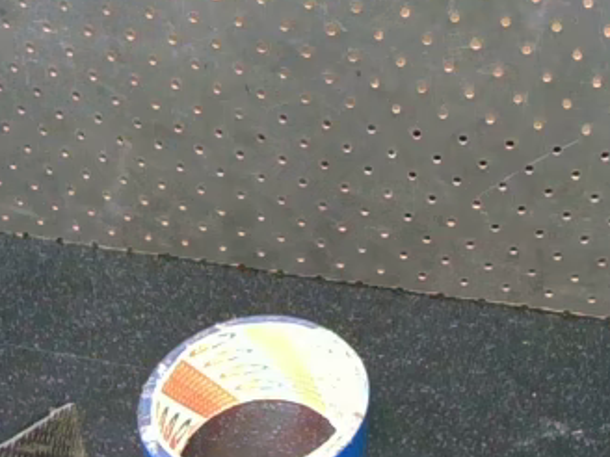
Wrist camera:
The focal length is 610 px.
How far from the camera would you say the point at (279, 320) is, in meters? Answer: About 0.27m.
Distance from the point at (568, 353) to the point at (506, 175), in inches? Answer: About 4in.
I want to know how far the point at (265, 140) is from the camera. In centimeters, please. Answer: About 36cm.
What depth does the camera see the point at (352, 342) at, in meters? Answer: About 0.34m.
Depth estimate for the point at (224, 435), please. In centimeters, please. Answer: About 29cm.
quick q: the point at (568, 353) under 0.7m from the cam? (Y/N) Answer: Y.
